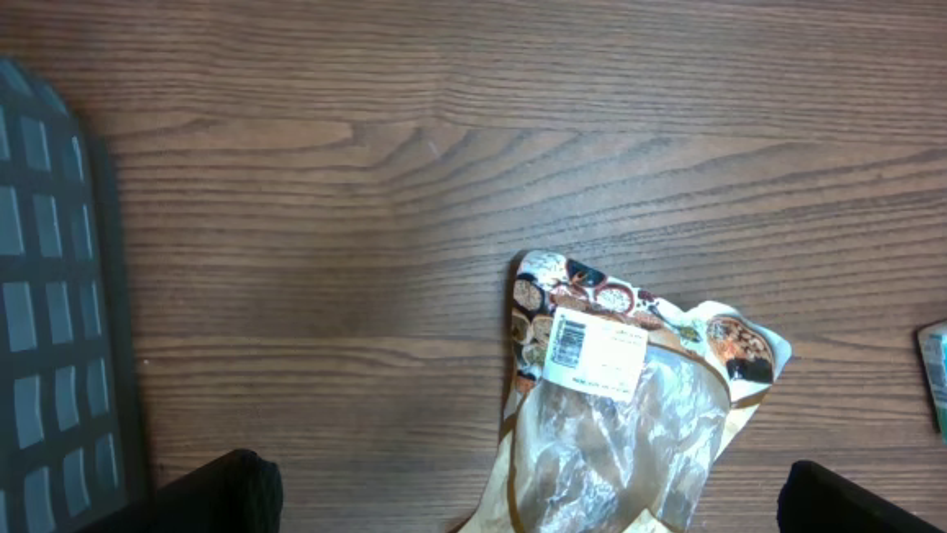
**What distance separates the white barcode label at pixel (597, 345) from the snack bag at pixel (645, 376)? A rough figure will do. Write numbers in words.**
Twenty-nine millimetres.

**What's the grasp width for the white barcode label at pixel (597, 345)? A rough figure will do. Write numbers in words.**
Forty-eight millimetres.

